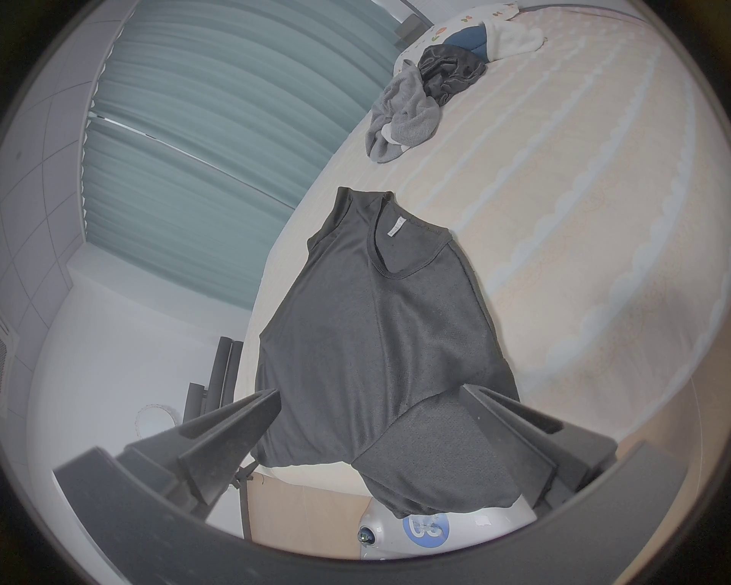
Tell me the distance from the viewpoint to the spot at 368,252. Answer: I'd estimate 28.7 centimeters.
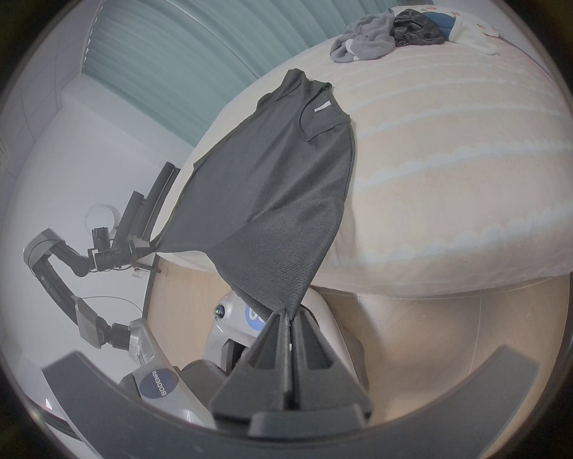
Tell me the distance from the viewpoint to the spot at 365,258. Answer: I'd estimate 13.2 centimeters.
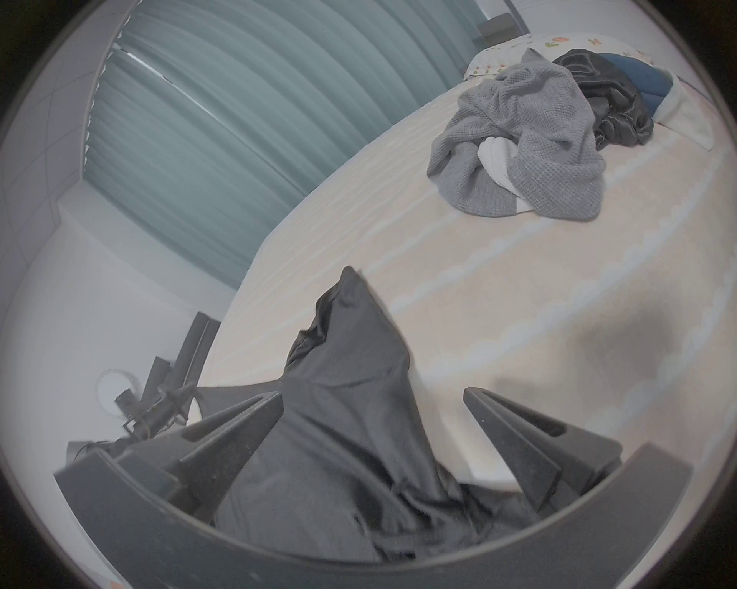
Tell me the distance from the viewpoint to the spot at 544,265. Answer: I'd estimate 12.2 centimeters.
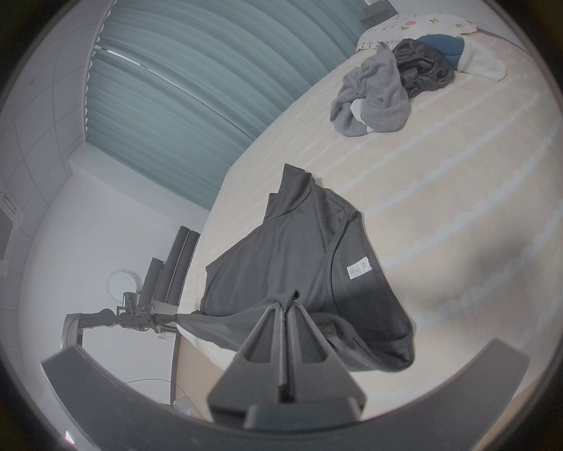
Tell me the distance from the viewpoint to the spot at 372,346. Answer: I'd estimate 12.5 centimeters.
